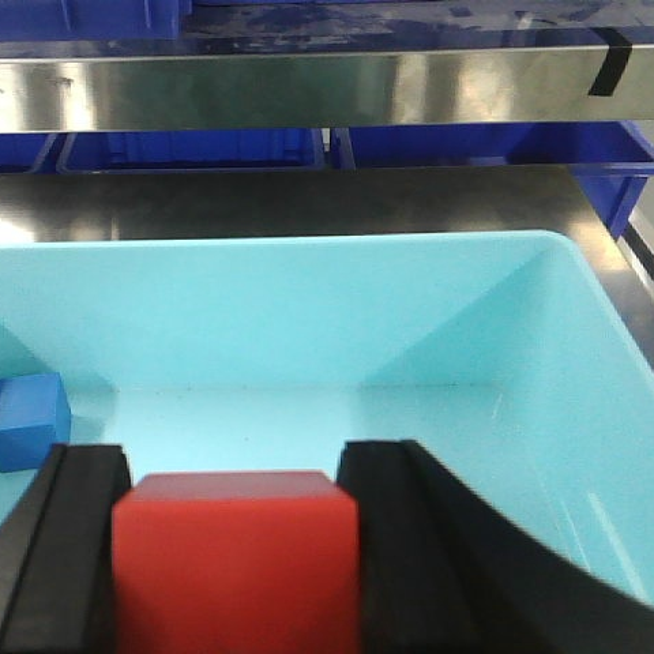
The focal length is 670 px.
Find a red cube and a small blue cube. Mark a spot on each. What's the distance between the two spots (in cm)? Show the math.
Red cube: at (237, 564), depth ≈ 8.8 cm
Small blue cube: at (27, 421), depth ≈ 33.0 cm
Gap in the image plane ≈ 10.3 cm
Depth gap = 33.0 − 8.8 = 24.2 cm
Total distance = √(gap in the image plane² + depth gap²) = √(10.3² + 24.2²) = 26.3 cm
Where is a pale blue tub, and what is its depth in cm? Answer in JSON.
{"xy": [244, 292], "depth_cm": 34.5}
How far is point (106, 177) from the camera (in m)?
0.565
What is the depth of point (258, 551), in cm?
8.8
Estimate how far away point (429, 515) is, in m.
0.086
